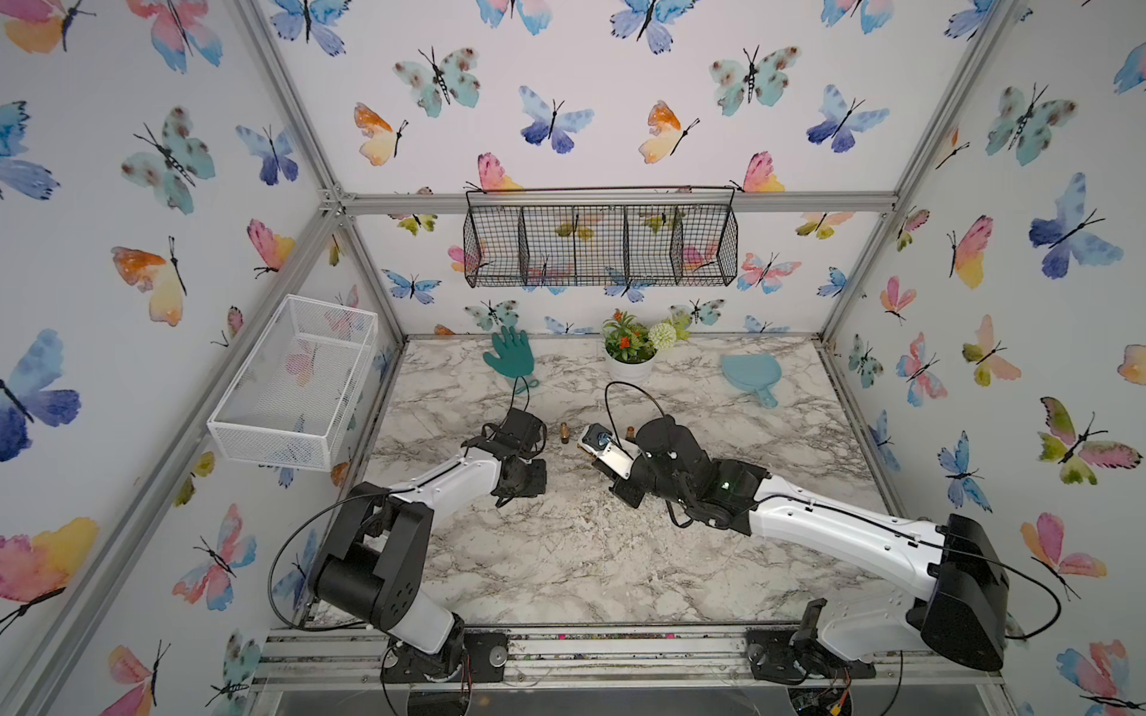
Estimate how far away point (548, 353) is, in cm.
119.8
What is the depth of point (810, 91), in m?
0.81
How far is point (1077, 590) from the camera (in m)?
0.62
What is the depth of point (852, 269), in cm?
110.0
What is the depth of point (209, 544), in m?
0.67
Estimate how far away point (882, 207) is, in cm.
95.8
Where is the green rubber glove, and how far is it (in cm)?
(514, 360), 118.9 cm
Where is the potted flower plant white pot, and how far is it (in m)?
(631, 347), 1.006 m
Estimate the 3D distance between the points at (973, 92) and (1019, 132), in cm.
13.7
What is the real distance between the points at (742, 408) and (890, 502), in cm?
36.0
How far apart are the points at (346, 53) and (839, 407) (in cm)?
124.0
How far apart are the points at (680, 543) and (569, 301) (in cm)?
66.0
